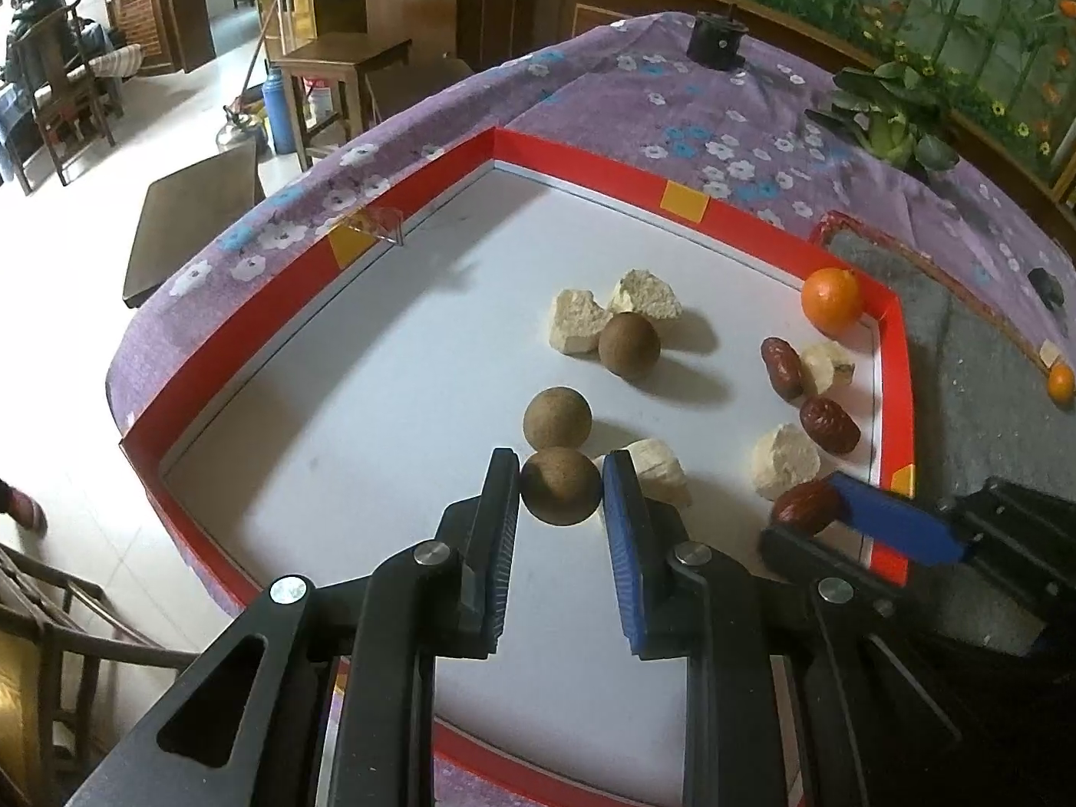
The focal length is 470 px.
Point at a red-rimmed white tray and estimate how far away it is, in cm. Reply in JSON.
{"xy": [353, 401], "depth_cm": 16.6}
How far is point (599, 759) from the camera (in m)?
0.101
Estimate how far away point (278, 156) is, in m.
1.467
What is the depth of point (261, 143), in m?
1.459
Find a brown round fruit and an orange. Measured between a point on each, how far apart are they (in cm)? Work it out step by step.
Brown round fruit: at (562, 484), depth ≈ 11.6 cm
Orange: at (830, 291), depth ≈ 20.4 cm
Offset across the image ≈ 14.7 cm
Depth offset = 20.4 − 11.6 = 8.8 cm
Straight-line distance = √(offset across the image² + depth offset²) = √(14.7² + 8.8²) = 17.1 cm
